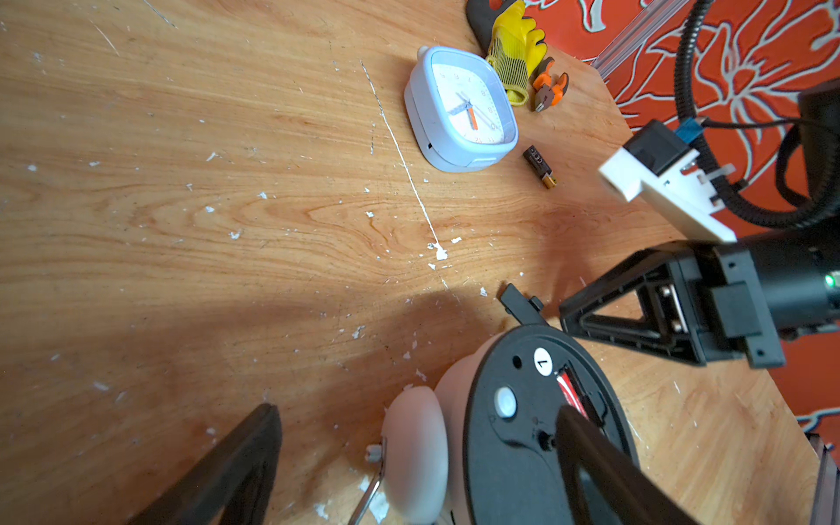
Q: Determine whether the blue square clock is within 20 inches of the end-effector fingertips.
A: yes
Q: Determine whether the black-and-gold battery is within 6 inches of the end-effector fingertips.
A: no
